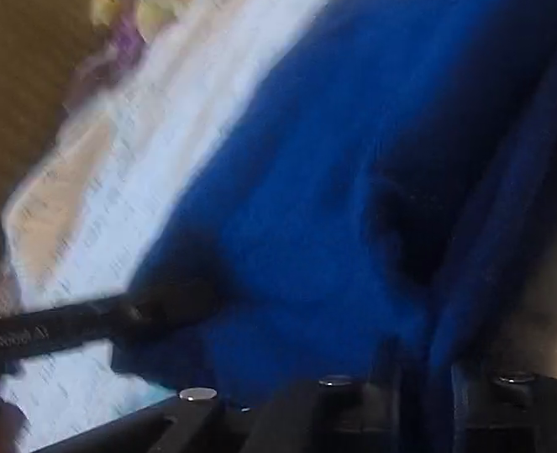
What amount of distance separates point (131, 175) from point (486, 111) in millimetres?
539

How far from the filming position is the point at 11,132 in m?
1.570

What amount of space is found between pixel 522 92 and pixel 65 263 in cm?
61.9

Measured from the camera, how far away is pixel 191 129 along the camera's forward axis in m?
0.557

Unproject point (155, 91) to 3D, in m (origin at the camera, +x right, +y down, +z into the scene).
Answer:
(-0.148, -0.155, 0.721)

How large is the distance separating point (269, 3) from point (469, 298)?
52.1 centimetres

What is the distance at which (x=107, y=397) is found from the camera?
407 millimetres

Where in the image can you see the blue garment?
(416, 109)

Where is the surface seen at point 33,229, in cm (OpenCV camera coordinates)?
(-31.5, 0.6, 75.8)

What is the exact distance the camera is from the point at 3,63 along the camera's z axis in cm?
164.9

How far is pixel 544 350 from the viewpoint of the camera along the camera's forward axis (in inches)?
6.23

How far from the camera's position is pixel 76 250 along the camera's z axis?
670 millimetres

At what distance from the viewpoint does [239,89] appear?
20.16 inches

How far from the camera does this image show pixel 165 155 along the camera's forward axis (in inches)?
22.82
